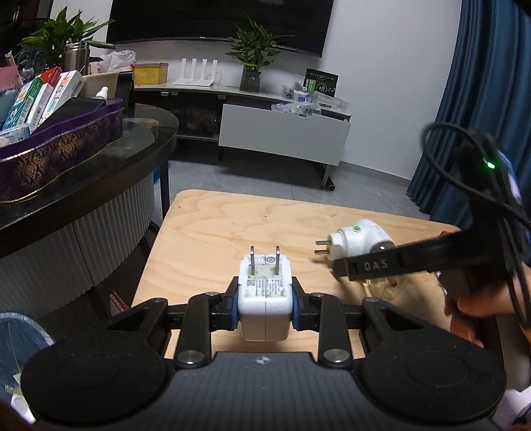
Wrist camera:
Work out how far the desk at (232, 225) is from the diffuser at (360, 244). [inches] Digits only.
5.9
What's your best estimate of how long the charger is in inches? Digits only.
2.0
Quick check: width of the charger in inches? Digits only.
1.1
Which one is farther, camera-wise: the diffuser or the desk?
desk
